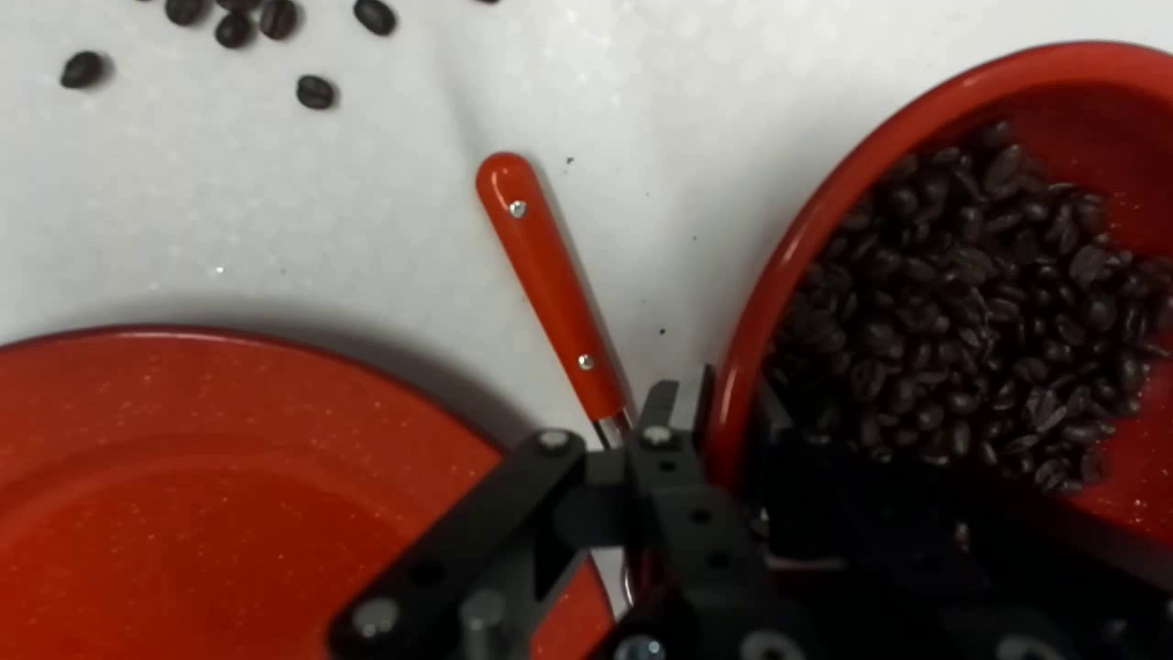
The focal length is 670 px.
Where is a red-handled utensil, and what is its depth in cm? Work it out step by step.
Pixel: (555, 285)
Endpoints: (494, 155), (608, 419)
Span in pixels = sqrt((608 - 494)^2 + (419 - 155)^2) = 288 px
True span ≈ 8.6 cm
Distance = focal length * true span / span in pixels = 670 * 8.6 / 288 = 20.0 cm
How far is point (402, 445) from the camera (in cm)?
19.3
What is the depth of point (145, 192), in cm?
18.8
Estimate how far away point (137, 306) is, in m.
0.20
